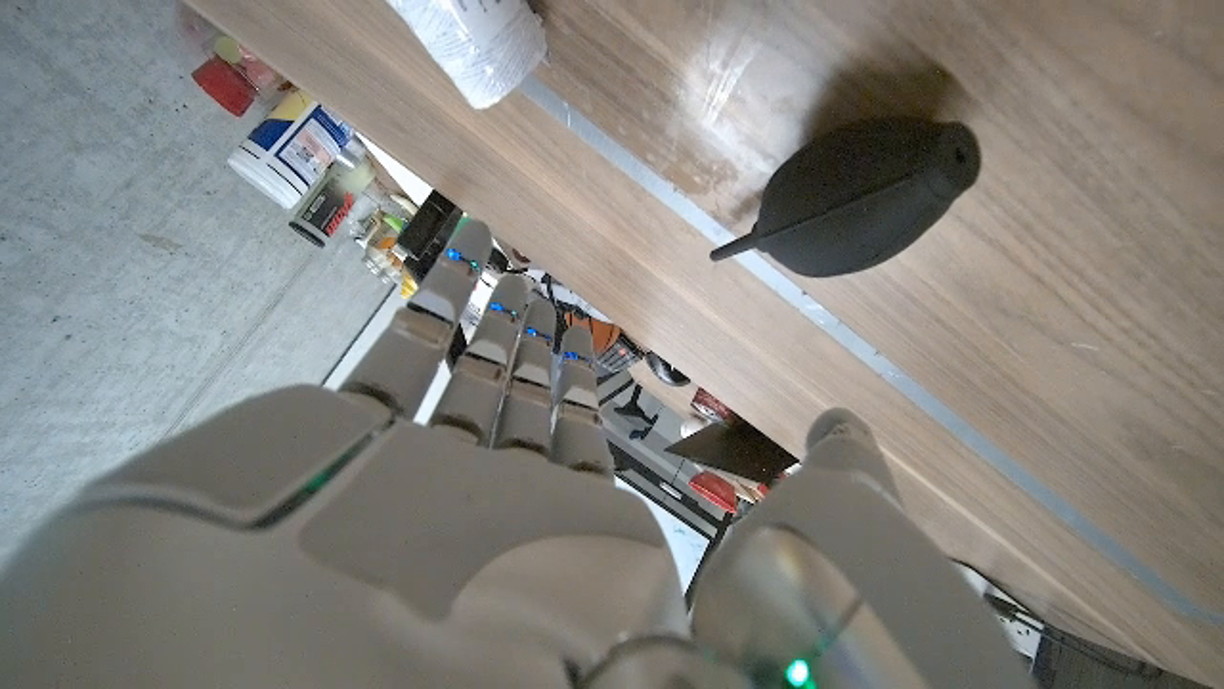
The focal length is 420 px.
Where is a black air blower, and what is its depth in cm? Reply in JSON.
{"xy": [873, 180], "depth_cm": 13.6}
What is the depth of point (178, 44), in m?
0.690
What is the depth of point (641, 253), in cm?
34.4
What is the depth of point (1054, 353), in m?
0.204
